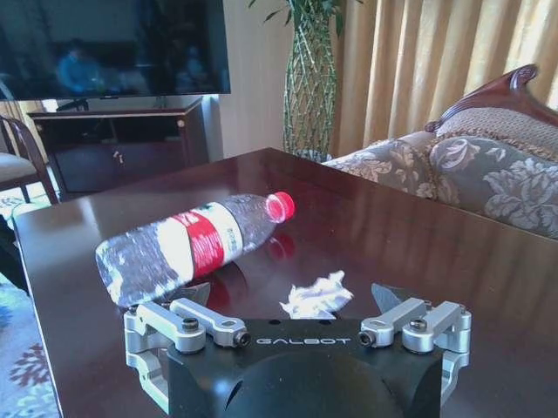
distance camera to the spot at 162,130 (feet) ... 7.3
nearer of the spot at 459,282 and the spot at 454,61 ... spot at 459,282
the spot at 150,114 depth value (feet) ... 7.0
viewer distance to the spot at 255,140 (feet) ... 9.3
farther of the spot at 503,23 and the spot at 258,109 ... spot at 258,109
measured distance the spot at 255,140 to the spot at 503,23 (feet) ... 5.8
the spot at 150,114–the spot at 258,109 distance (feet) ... 3.0
